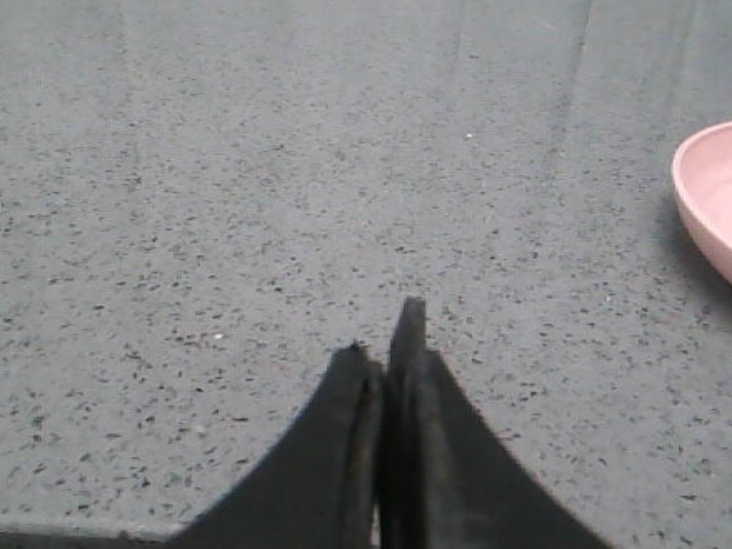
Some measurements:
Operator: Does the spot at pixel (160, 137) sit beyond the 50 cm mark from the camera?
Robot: no
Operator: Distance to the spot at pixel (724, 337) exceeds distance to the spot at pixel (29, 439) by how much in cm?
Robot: 5.4 cm
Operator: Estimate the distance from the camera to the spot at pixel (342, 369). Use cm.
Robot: 11.3 cm
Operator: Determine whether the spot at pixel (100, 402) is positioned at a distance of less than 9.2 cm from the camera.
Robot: no
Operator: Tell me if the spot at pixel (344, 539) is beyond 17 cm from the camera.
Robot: no
